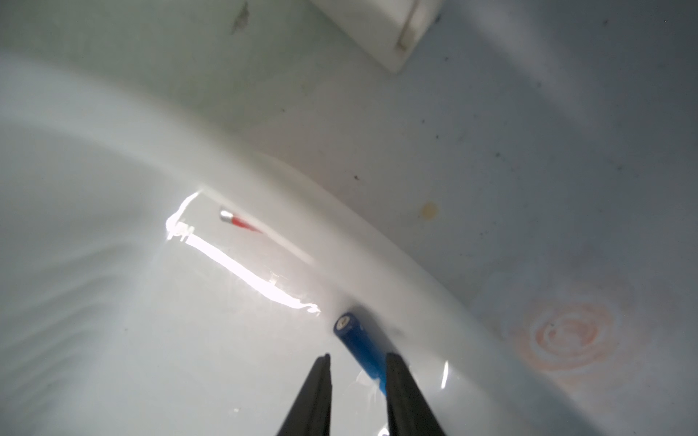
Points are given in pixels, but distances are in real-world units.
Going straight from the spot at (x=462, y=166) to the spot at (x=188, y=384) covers 14.6 cm.
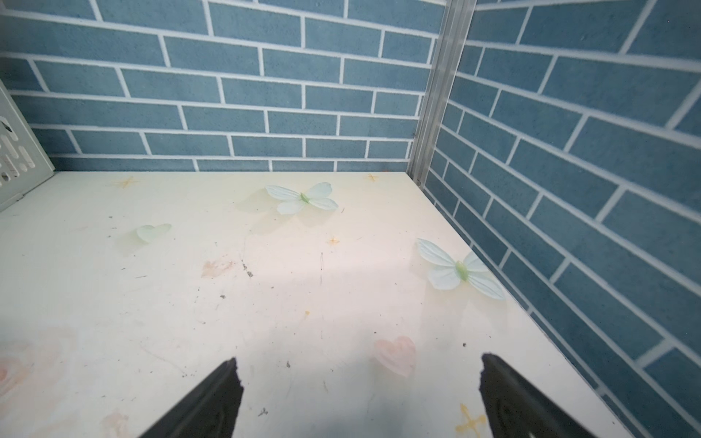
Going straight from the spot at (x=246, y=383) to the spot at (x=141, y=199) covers 29.0 cm.
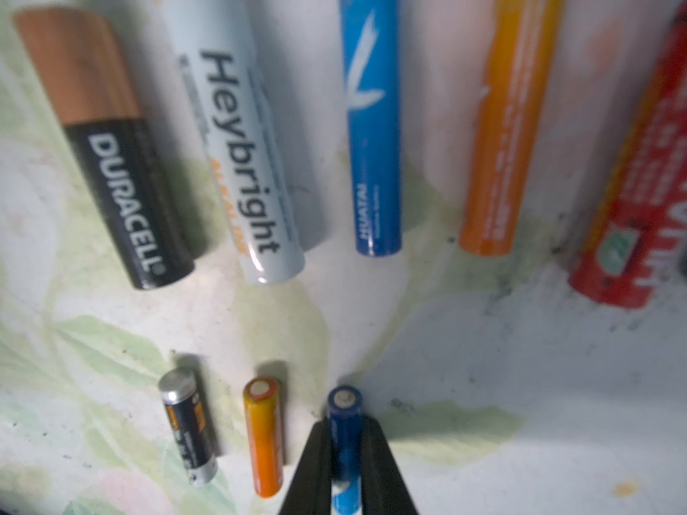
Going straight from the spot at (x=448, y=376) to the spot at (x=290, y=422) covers 5.4 cm.
